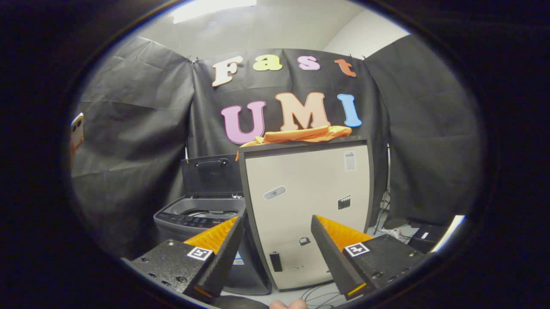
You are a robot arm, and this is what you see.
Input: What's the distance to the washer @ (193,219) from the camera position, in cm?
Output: Depth: 37.1 centimetres.
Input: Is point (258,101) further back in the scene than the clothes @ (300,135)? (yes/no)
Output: yes
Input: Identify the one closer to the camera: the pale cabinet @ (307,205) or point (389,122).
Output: The pale cabinet @ (307,205) is closest.
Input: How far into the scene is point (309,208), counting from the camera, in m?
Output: Somewhere near 0.333 metres.
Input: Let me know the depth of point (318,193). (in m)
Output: I'd estimate 0.333 metres.
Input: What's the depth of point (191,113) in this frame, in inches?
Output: Its depth is about 30.5 inches.
